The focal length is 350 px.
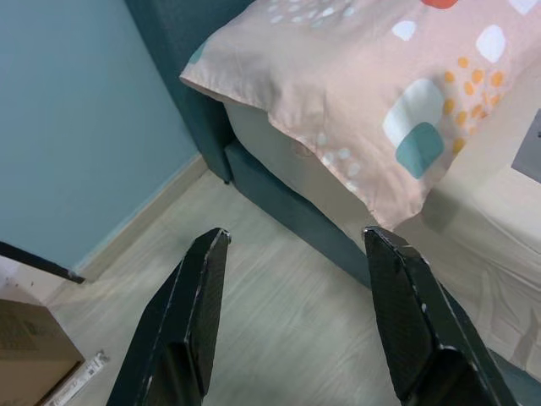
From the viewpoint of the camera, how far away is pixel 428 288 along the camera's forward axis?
77 mm

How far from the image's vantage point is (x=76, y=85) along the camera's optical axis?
544mm

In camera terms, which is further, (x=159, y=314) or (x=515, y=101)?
(x=515, y=101)

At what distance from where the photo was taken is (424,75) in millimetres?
335

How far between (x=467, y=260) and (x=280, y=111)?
281 mm

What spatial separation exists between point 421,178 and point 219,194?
642mm

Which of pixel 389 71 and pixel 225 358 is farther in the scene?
pixel 225 358

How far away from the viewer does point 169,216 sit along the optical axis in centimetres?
90.7

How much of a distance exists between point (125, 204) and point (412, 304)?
813mm

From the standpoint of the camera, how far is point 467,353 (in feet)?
0.21

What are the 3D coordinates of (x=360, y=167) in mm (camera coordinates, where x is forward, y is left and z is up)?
(362, -92, 37)

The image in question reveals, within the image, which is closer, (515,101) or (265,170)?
(515,101)

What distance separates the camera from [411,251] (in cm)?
8.9

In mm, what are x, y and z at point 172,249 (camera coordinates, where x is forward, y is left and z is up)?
(864, 247, -116)

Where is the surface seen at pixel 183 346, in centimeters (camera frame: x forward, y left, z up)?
(6.8, 1.7, -2.8)

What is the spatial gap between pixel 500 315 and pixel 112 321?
29.92 inches

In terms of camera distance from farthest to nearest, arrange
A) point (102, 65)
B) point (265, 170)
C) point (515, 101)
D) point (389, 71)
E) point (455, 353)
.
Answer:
point (265, 170)
point (102, 65)
point (515, 101)
point (389, 71)
point (455, 353)

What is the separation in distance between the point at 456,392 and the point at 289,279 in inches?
29.30

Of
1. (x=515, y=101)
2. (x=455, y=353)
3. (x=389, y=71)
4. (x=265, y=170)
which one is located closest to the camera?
(x=455, y=353)

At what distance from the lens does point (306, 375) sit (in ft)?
2.29

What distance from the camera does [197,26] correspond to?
52.7 cm

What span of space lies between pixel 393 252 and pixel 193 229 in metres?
0.83

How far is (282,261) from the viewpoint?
0.82m
